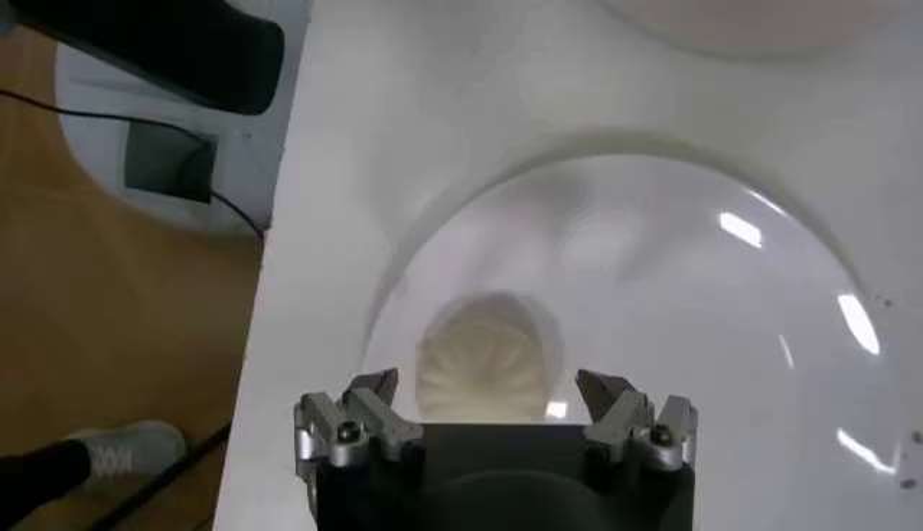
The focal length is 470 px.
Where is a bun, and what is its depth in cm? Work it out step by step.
Position in the image: (489, 393)
Opposite edges: (417, 372), (542, 372)
Size in the image = 542 - 417 = 125 px
Physical size ≈ 7.8 cm
Depth = focal length * physical size / size in the image = 470 * 7.8 / 125 = 29.3 cm
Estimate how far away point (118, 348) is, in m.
1.00
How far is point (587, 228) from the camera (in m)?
0.29
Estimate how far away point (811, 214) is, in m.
0.30
